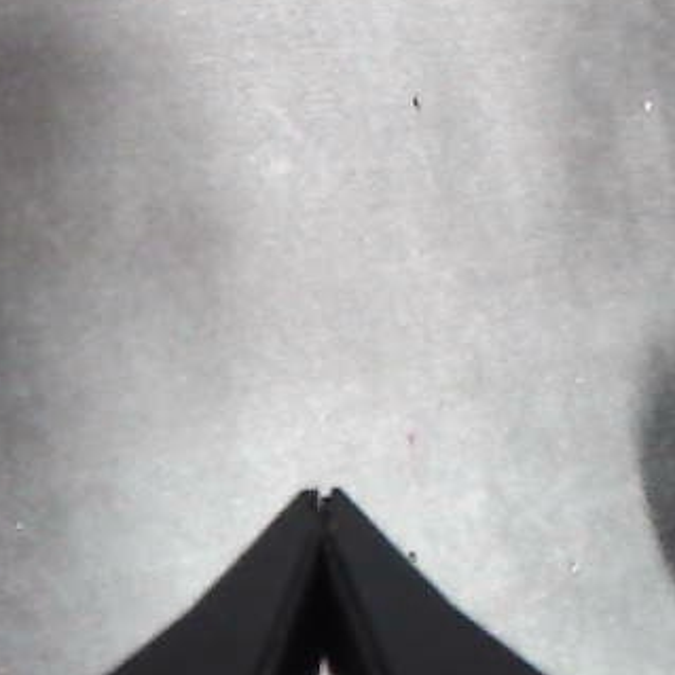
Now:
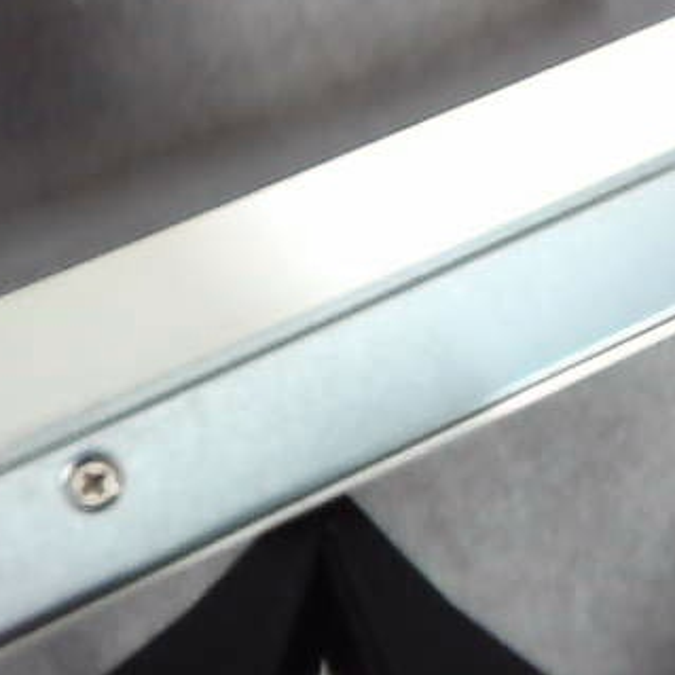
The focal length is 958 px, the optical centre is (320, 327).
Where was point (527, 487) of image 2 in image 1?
out of view
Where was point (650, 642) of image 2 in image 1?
out of view
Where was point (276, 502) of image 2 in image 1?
moved
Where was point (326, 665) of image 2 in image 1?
on the gripper
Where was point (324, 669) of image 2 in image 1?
on the gripper
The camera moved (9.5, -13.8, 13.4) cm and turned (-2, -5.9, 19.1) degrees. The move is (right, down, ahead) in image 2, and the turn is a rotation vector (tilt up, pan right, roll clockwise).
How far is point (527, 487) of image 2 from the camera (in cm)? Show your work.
In image 1: out of view, so can't triangulate
Depth by eye ~ 19.5 cm
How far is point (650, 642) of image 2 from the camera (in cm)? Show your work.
In image 1: out of view, so can't triangulate
Depth by eye ~ 19.3 cm
